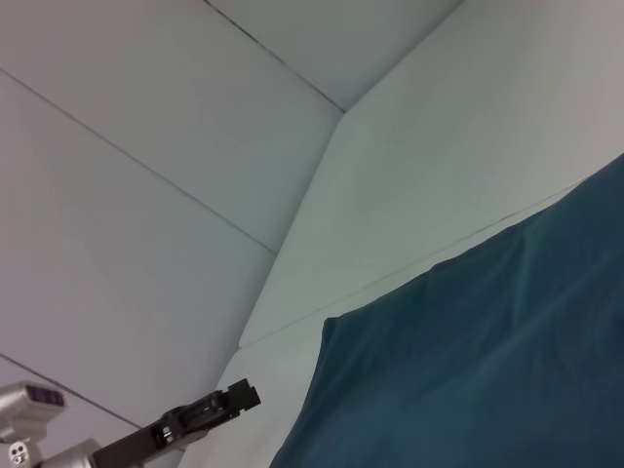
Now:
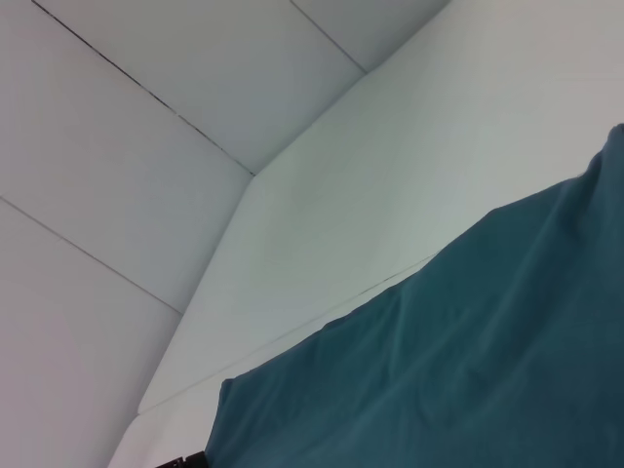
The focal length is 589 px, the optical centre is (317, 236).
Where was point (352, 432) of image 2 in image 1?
[472, 377]
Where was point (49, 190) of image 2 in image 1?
[147, 131]
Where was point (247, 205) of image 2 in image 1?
[338, 144]
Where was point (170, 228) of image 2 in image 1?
[262, 168]
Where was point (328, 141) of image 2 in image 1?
[427, 73]
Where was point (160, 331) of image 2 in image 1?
[256, 270]
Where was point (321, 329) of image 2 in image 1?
[428, 270]
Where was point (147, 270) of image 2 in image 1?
[242, 210]
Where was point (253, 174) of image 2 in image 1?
[343, 111]
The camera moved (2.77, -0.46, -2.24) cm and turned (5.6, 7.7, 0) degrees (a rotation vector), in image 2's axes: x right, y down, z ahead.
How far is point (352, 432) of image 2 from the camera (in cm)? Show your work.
Same point in image 1: (472, 377)
Lens distortion: small
With the camera's turn undone = (472, 377) rotated by (-5.6, -7.7, 0) degrees = (393, 435)
Disparity in x = 393 − 352 = 41 px
Pixels from centre = 393 − 317 = 76 px
Depth = (focal length × move right − pixels from centre × move ahead) ÷ disparity = (589 × 2.77 − 76 × (-2.24)) ÷ 41 = (1631.53 − (-170.24)) ÷ 41 = 1801.77 ÷ 41 = 43.9 cm
